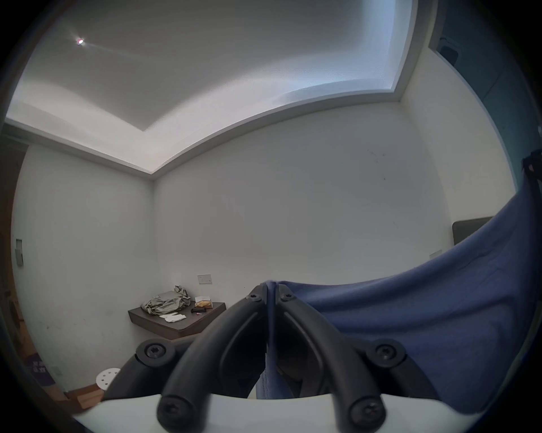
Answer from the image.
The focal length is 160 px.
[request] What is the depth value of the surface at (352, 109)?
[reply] 47.9 in.
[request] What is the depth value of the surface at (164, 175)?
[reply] 69.9 in.
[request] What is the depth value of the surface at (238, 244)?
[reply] 54.6 in.
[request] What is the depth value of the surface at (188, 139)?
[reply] 62.1 in.
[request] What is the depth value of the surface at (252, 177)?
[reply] 55.7 in.
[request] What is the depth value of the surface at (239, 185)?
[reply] 56.8 in.
